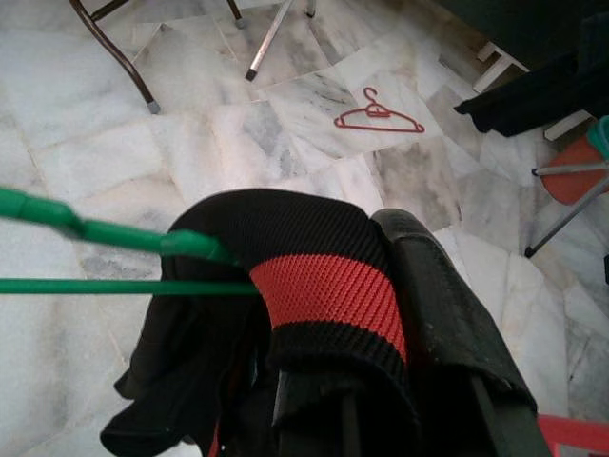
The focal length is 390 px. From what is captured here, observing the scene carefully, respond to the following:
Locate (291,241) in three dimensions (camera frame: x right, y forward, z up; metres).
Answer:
(-0.003, 0.064, -0.003)

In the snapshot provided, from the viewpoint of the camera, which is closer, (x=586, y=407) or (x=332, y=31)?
(x=586, y=407)

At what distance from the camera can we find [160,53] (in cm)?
103.8

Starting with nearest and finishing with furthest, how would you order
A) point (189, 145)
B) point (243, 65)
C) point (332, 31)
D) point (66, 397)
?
point (66, 397)
point (189, 145)
point (243, 65)
point (332, 31)

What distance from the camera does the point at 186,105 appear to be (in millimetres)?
1002

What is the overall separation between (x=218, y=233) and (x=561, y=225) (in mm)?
1398

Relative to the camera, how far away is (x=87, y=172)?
83.6cm

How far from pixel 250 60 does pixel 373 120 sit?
43.1 centimetres

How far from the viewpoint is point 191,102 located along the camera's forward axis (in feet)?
3.320

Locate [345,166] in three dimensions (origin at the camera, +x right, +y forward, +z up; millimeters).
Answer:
(109, 1130, 166)

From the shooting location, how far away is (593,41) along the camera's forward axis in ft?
2.651

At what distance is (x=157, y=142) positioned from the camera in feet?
3.041

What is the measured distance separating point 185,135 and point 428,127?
0.846 metres

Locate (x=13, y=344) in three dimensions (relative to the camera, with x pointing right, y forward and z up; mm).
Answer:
(-520, 667, -214)

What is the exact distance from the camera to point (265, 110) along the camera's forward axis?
1100mm

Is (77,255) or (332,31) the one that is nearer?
(77,255)

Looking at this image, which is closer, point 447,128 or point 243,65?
point 243,65

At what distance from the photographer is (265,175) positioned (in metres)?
1.004

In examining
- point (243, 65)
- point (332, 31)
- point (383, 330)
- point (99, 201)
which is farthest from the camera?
point (332, 31)

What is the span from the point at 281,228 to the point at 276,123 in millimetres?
1071

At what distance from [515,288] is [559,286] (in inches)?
8.19

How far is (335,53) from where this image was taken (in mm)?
1334

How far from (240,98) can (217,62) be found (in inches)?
5.36
